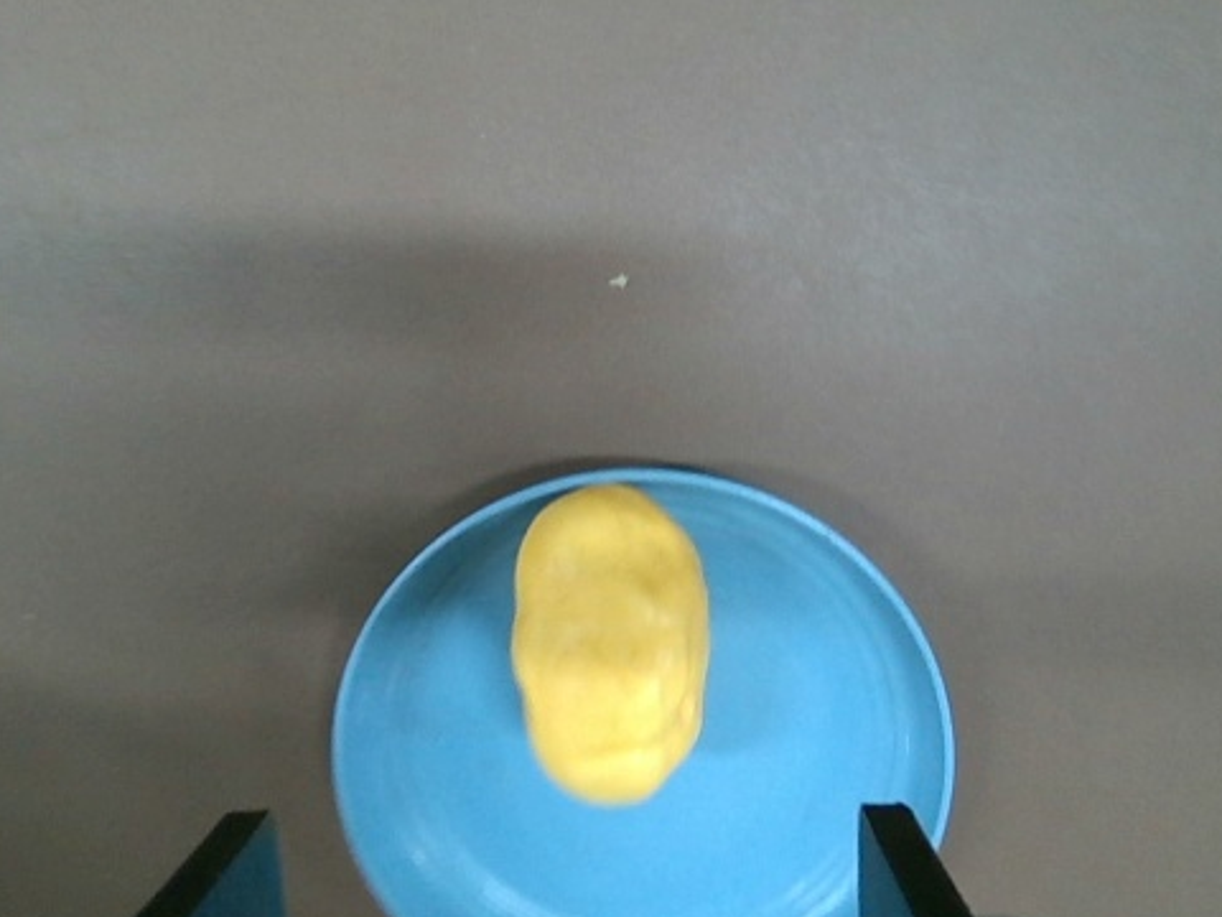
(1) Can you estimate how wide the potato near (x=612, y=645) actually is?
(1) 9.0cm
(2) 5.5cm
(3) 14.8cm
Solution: 2
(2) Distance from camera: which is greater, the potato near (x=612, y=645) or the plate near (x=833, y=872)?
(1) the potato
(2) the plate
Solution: 2
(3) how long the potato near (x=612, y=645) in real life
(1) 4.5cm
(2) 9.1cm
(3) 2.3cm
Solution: 2
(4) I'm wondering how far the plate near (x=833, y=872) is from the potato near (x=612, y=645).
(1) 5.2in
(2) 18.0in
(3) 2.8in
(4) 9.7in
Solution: 1
